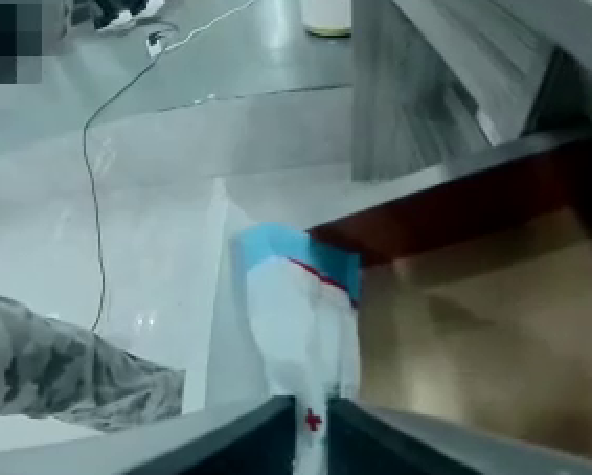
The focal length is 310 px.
Input: What's the distance from my viewpoint to the open drawer @ (542,333), in centimetres? Format: JSON
Output: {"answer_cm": 12.7}
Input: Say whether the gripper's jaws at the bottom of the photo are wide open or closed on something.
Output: closed on something
Input: Judging by depth only, is the small white-and-blue packet @ (296,312) nearer to the viewer than the surface at (166,319)? Format: JSON
Output: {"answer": true}
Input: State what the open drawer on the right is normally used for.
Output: storing things
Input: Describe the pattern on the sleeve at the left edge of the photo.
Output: grey camouflage
Input: How long would a straight line from the open drawer @ (542,333) to the small white-and-blue packet @ (296,312) be, in centimetres? Format: JSON
Output: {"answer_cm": 12.4}
Input: how far away is the surface at (469,281) from the camera in this shot
Measure in centimetres. Format: JSON
Output: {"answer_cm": 15.6}
